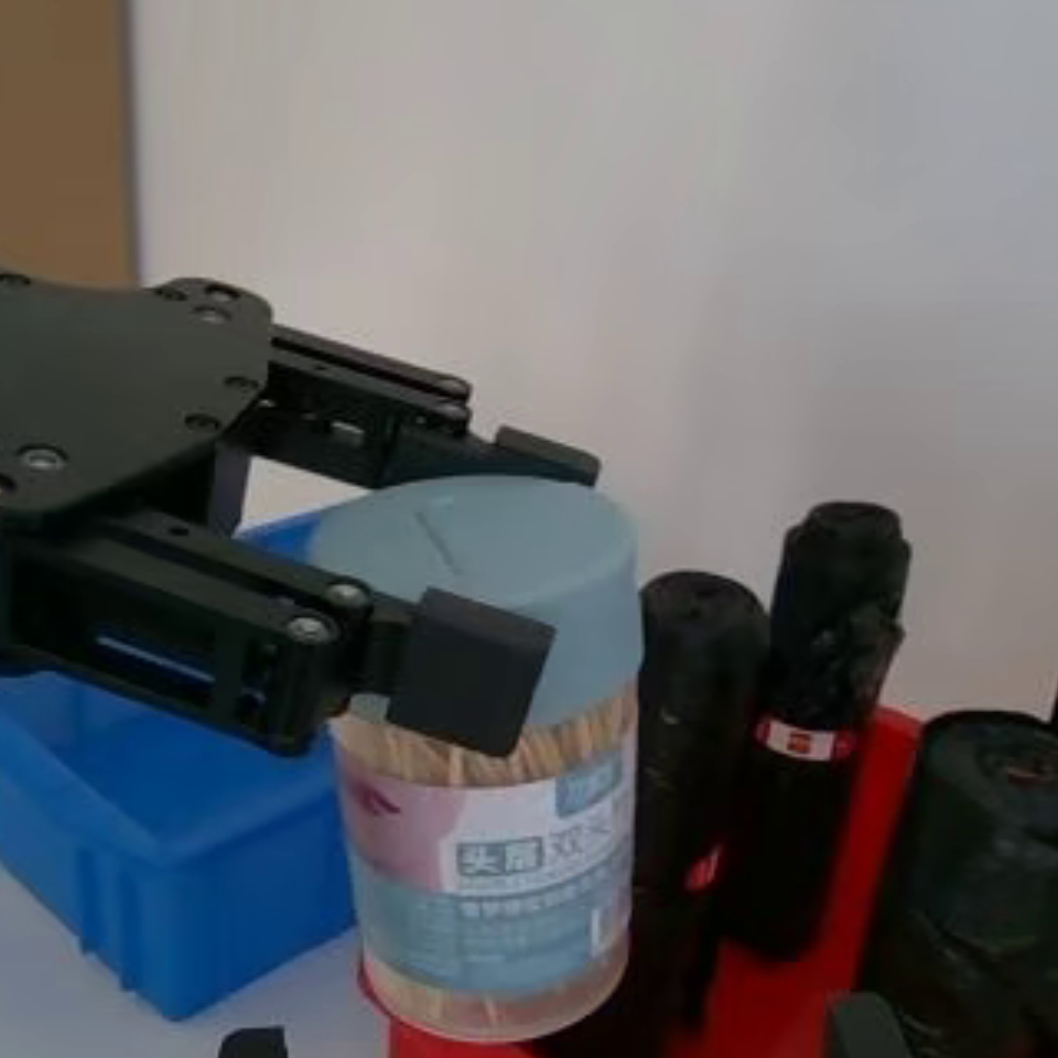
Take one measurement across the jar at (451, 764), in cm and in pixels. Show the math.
Actual span ≈ 4.4 cm
Edge pixels: (343, 778), (635, 742)
Span in pixels = √((635 − 343)² + (778 − 742)²) = 294 px
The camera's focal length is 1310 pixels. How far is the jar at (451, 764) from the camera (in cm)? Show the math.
Depth = focal length × actual span ÷ span in pixels = 1310 × 4.4 ÷ 294 = 19.6 cm
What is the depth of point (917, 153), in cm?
51.1
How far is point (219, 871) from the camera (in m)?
0.382
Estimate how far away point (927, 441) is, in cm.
54.3
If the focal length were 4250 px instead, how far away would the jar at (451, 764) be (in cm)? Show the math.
Depth = focal length × actual span ÷ span in pixels = 4250 × 4.4 ÷ 294 = 63.6 cm
